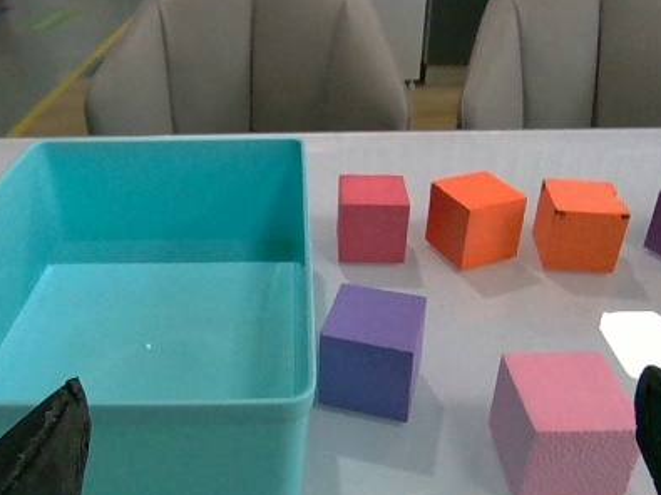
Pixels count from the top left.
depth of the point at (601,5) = 1.06 meters
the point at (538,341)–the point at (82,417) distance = 0.46 meters
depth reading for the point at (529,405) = 0.36 meters
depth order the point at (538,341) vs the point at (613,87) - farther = The point at (613,87)
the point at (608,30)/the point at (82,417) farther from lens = The point at (608,30)
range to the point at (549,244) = 0.58 meters
